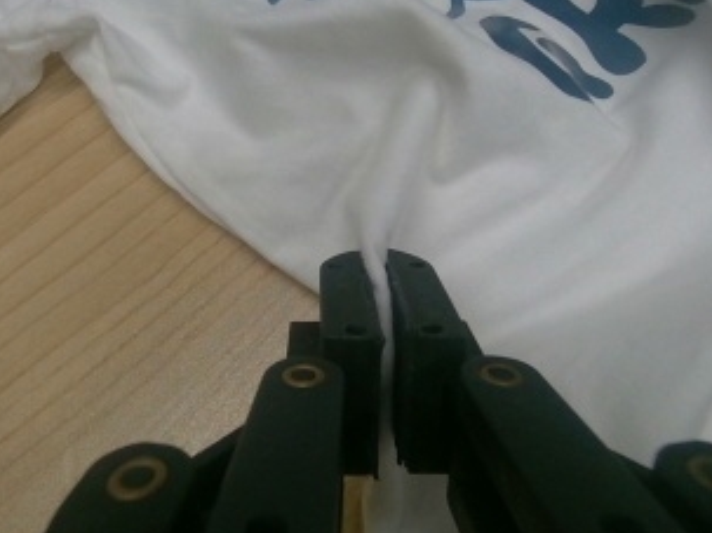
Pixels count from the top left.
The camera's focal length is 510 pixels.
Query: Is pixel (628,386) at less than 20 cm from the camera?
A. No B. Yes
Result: B.
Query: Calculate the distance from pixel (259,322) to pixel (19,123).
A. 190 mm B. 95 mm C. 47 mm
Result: B.
